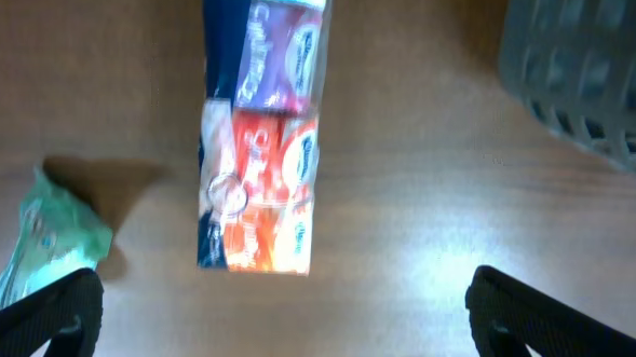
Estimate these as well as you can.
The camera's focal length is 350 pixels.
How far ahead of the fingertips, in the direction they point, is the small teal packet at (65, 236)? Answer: Approximately 107 millimeters
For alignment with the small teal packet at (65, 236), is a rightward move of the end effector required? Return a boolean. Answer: False
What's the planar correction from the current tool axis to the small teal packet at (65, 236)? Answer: Left 147 millimeters and down 67 millimeters
